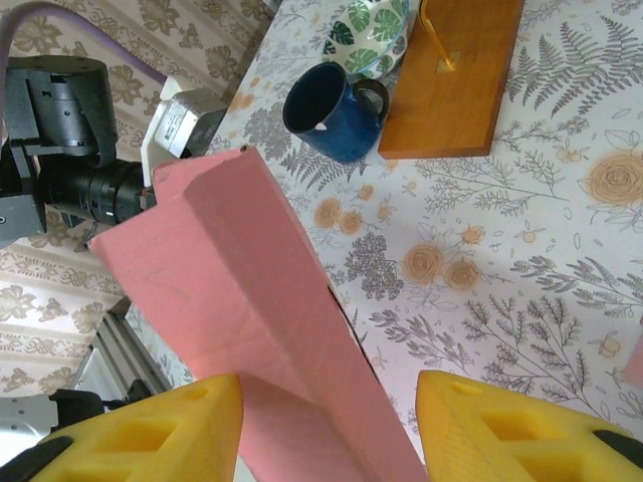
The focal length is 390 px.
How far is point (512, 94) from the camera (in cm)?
37.9
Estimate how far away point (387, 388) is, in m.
0.365
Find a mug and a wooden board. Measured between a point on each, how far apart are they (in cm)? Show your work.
Mug: pixel (332, 115), depth ≈ 40.8 cm
Wooden board: pixel (452, 80), depth ≈ 40.7 cm
Offset in the image plane ≈ 13.1 cm
Depth offset = 40.8 − 40.7 = 0.1 cm
Distance = √(offset in the image plane² + depth offset²) = √(13.1² + 0.1²) = 13.1 cm
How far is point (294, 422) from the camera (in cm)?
10.5
